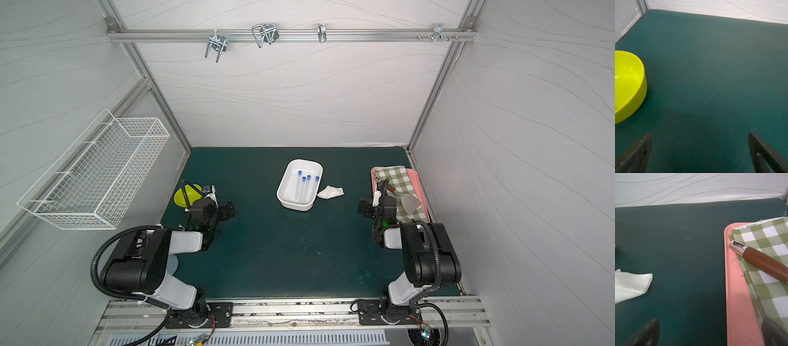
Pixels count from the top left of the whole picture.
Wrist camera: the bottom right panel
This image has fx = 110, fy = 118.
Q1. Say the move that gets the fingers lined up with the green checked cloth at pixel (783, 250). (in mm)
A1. Right by 150 millimeters and up by 16 millimeters.

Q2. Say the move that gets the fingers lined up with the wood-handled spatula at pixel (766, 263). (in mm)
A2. Right by 97 millimeters and up by 10 millimeters.

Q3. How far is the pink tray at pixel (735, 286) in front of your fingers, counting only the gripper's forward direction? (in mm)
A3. Around 80 millimeters.

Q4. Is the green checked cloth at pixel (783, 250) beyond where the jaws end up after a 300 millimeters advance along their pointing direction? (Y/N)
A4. N.

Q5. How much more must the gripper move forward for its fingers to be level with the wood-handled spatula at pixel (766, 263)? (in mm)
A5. Around 98 millimeters.

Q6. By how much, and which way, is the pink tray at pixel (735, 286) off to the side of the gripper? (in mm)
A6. Right by 45 millimeters.

